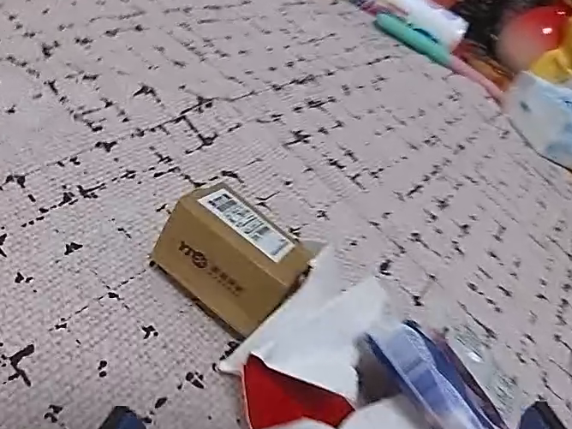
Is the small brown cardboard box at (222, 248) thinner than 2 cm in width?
nope
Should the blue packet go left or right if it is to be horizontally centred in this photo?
left
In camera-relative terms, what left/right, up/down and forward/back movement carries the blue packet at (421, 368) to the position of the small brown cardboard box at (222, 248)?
left by 6.1 cm, up by 3.6 cm and forward by 1.2 cm
